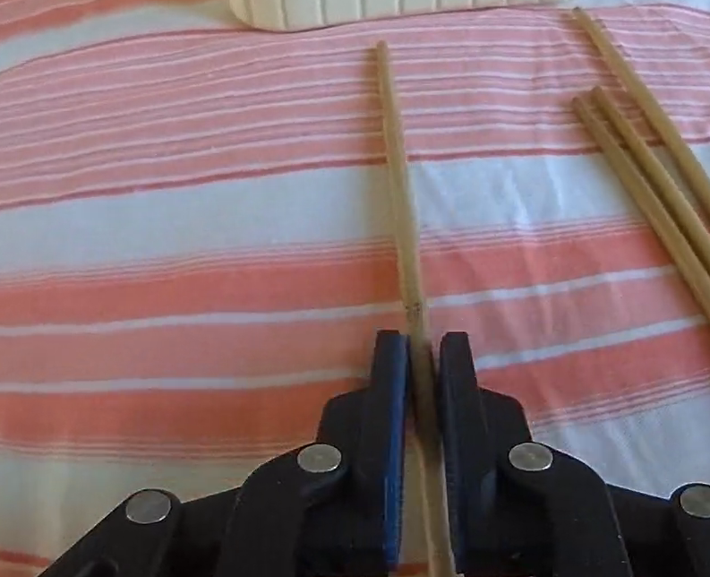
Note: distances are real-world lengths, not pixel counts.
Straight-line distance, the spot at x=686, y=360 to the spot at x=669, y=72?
119 mm.
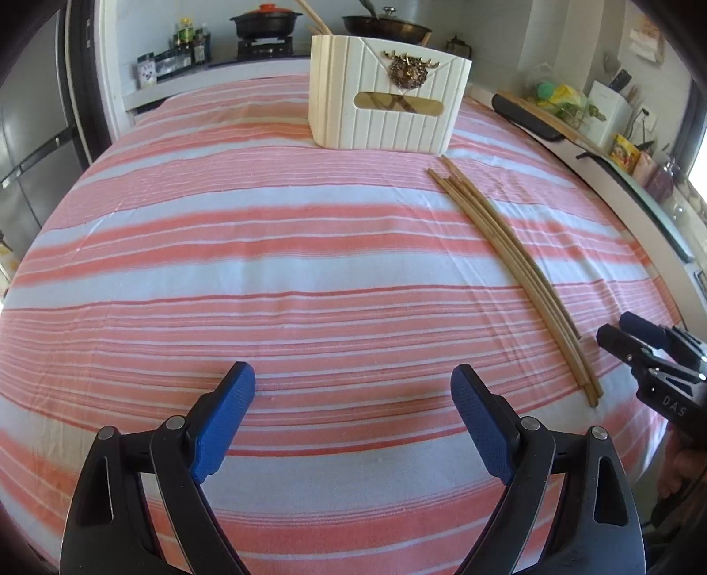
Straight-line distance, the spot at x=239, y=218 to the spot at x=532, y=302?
214 mm.
